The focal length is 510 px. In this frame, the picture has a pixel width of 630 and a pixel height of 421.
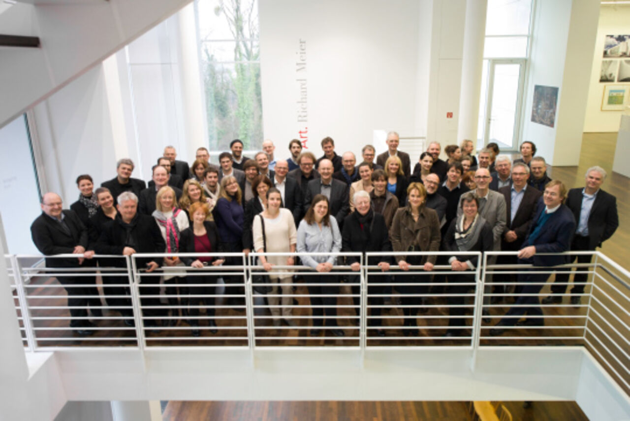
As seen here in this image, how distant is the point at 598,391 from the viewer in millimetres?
3867

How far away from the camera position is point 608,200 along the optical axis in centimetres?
468

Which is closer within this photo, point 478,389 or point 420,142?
point 478,389

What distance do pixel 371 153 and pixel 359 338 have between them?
2390 millimetres

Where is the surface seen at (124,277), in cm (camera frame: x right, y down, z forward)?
(-172, 61, 463)

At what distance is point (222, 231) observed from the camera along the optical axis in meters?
4.86

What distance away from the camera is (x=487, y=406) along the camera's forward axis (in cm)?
700

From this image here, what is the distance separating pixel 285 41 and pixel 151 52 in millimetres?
2728

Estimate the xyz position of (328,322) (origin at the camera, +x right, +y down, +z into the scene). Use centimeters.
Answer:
(12, 99, 456)

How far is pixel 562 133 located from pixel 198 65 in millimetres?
7740

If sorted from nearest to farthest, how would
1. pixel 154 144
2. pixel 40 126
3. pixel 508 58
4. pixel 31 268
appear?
pixel 31 268
pixel 40 126
pixel 154 144
pixel 508 58

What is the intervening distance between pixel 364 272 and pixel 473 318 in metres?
1.08

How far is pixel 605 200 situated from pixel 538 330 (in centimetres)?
135

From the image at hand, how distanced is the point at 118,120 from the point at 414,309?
466 centimetres

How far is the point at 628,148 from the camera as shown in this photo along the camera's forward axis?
10.0 metres

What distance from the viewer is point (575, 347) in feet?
13.6

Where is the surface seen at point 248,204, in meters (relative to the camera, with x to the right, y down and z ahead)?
(-0.61, -0.05, 4.71)

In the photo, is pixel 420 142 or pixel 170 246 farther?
pixel 420 142

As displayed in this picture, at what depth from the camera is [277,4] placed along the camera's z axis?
32.0ft

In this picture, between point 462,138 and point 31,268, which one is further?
point 462,138

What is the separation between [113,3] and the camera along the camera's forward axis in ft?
8.31

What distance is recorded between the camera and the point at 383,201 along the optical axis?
4.79 m

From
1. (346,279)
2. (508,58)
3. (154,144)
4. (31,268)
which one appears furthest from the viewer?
(508,58)
